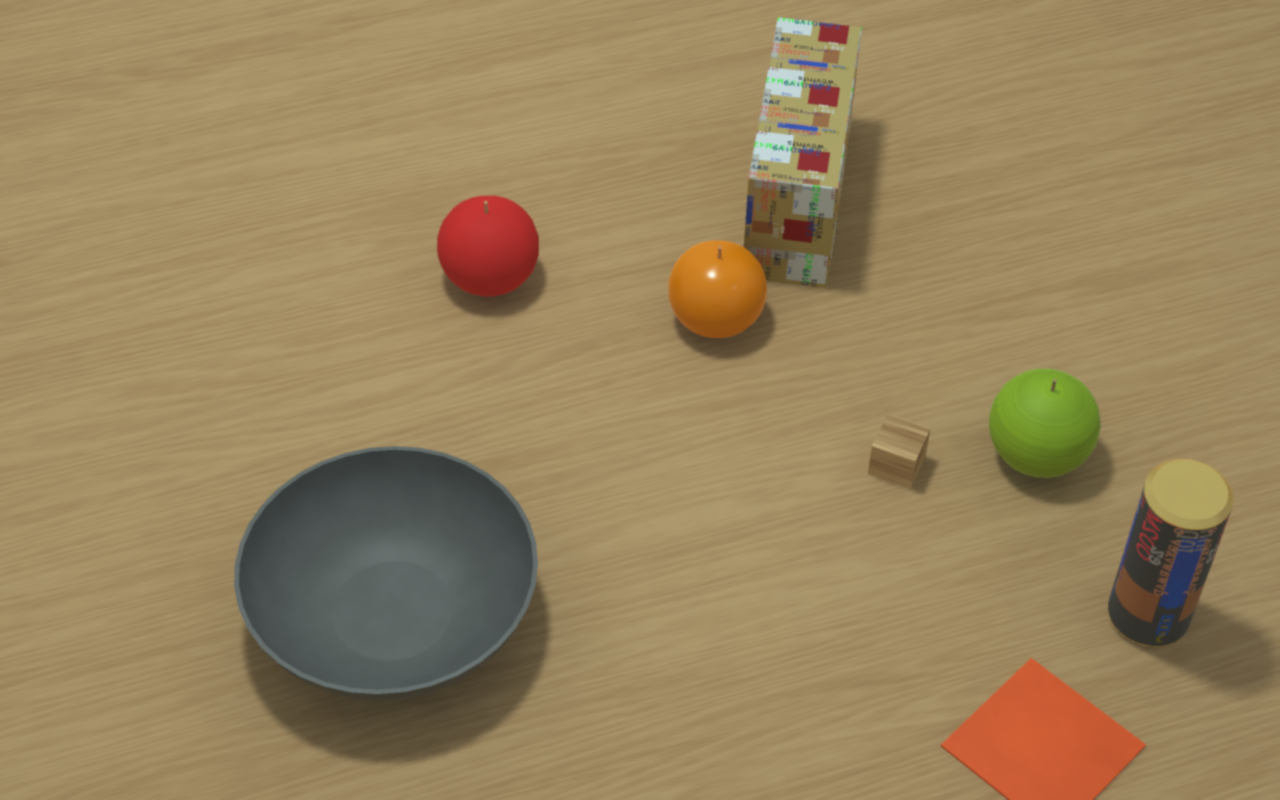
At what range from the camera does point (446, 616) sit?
1.43 m

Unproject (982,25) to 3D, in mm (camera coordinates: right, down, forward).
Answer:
(277, -302, 1805)

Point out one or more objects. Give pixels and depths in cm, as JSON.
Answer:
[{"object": "block", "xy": [898, 451], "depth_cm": 148.4}, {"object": "box", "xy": [801, 150], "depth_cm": 156.3}]

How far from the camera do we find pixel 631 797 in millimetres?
1350

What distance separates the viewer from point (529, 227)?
157.8cm

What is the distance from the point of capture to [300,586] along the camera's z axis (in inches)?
56.37

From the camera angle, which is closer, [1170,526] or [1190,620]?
[1170,526]

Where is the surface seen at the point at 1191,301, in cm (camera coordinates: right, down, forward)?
(39.9, -7.1, 161.5)

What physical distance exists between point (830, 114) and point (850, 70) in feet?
0.16

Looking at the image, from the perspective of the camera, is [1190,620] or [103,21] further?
[103,21]

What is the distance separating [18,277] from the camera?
1.61 metres

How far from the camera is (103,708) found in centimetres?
138.5

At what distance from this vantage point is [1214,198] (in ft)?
5.52

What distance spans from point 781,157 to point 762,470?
0.22 meters

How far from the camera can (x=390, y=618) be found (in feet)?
4.68

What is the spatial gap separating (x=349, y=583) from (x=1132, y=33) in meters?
0.80

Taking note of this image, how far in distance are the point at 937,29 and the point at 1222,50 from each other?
0.747 ft

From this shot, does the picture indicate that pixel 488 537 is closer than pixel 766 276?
Yes
